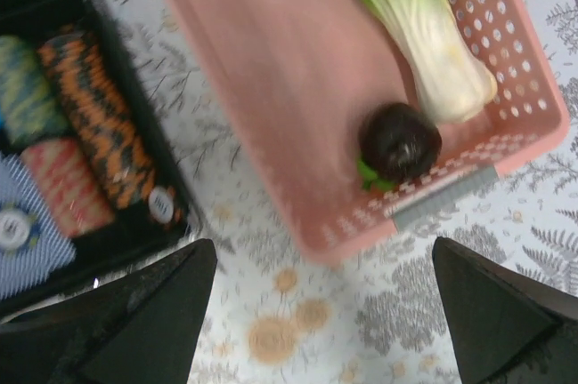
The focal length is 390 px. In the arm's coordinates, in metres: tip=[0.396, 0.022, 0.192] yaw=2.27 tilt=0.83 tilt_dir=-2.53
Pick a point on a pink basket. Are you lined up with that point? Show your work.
Pink basket: pixel (514, 151)
Spot straight below the gripper: (306, 210)
Offset right in the picture ≈ 0.142 m
Offset up in the picture ≈ 0.045 m
Picture right, in the arm's axes = (cos(yaw), sin(yaw)) = (cos(2.27), sin(2.27)) = (-0.644, 0.765)
Picture up, in the arm's axes = (-sin(yaw), cos(yaw)) = (-0.765, -0.644)
Move = offset right × picture right + offset up × picture up = 0.142 × (-0.644, 0.765) + 0.045 × (-0.765, -0.644) = (-0.126, 0.080) m
Goal = tip + move = (0.396, 0.022) + (-0.126, 0.080) = (0.270, 0.102) m
Length of the move = √((-0.126)² + 0.080²) = 0.149 m
Lined up (within 0.02 m)? 0.149 ≥ 0.02, so no
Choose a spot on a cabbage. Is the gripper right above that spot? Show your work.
Cabbage: pixel (429, 45)
Spot straight below the gripper: (306, 210)
Offset right in the picture ≈ 0.089 m
Offset up in the picture ≈ 0.123 m
Picture right, in the arm's axes = (cos(yaw), sin(yaw)) = (cos(2.27), sin(2.27)) = (-0.644, 0.765)
Picture up, in the arm's axes = (-sin(yaw), cos(yaw)) = (-0.765, -0.644)
Move = offset right × picture right + offset up × picture up = 0.089 × (-0.644, 0.765) + 0.123 × (-0.765, -0.644) = (-0.151, -0.011) m
Goal = tip + move = (0.396, 0.022) + (-0.151, -0.011) = (0.245, 0.011) m
Length of the move = √((-0.151)² + (-0.011)²) = 0.151 m
Lined up (within 0.02 m)? 0.151 ≥ 0.02, so no
